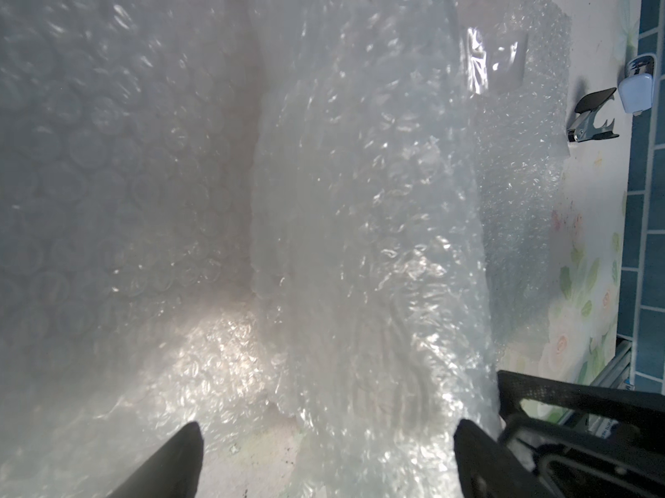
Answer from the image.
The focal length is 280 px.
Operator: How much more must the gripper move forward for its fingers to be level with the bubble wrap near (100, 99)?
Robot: around 6.0 centimeters
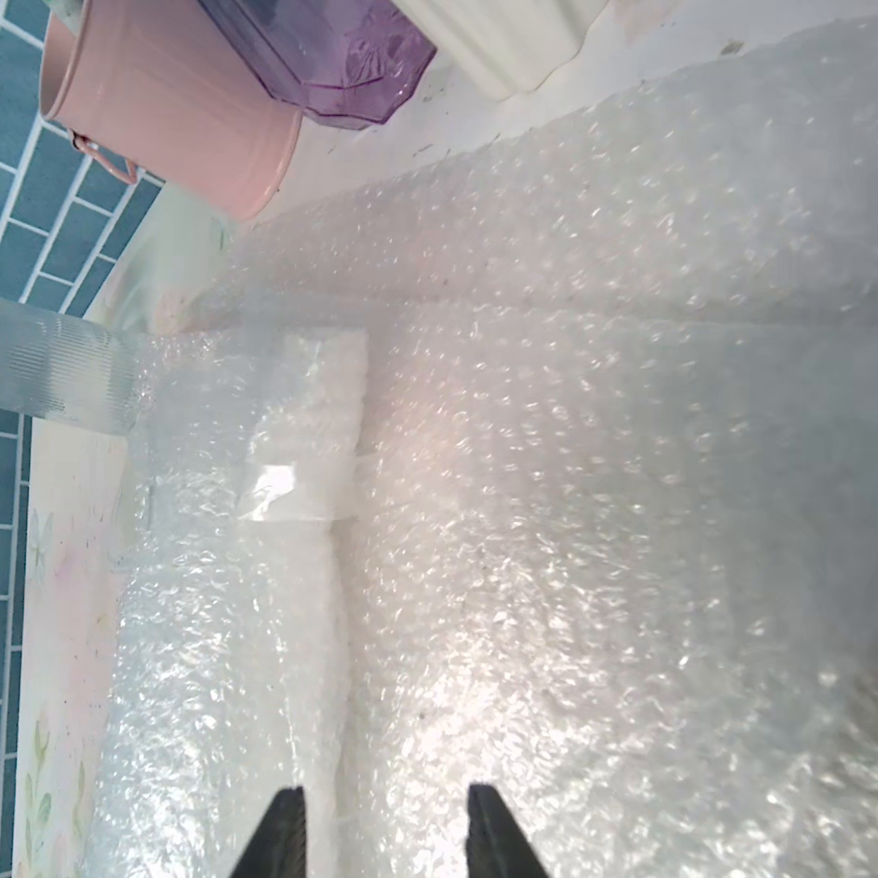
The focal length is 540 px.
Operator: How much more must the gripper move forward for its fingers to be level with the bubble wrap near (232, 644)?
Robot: around 9.5 centimeters
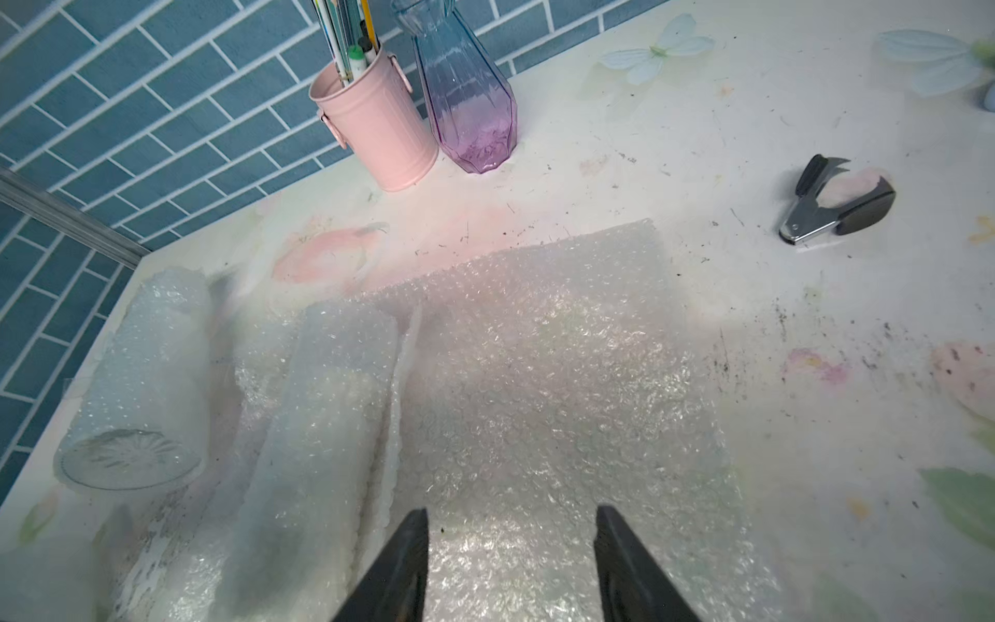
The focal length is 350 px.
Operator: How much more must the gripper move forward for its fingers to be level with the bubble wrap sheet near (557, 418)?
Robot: around 12.4 centimeters
